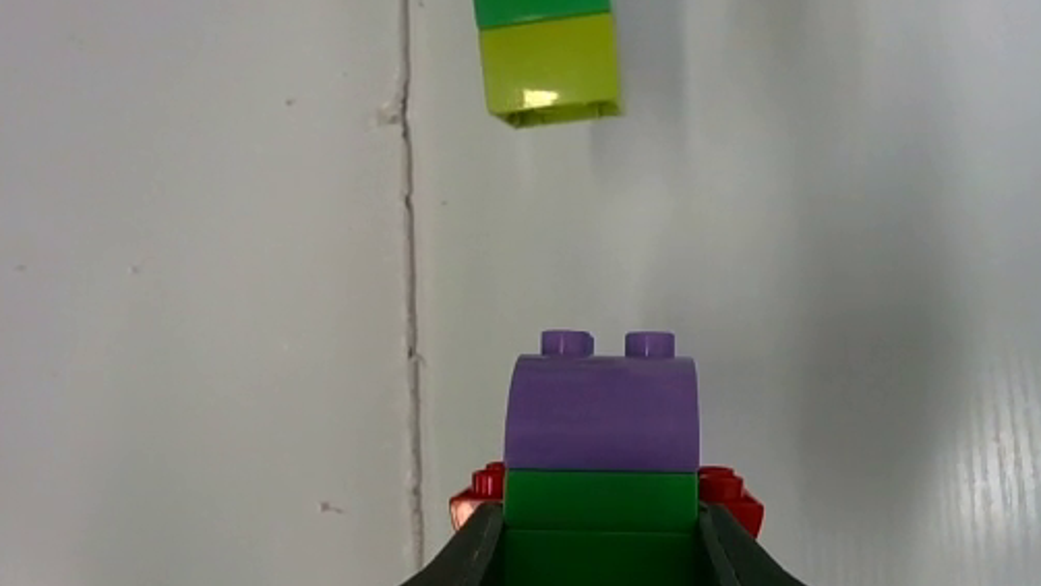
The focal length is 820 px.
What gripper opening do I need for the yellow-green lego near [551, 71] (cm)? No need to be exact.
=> About 2 centimeters, judging by the image.
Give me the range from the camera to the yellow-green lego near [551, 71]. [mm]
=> Approximately 189 millimeters.
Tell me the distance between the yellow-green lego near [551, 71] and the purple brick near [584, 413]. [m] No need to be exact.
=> Somewhere around 0.10 meters.
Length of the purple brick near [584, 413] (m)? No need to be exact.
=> I make the purple brick near [584, 413] about 0.03 meters.
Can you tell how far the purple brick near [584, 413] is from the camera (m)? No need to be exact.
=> 0.13 meters or so.
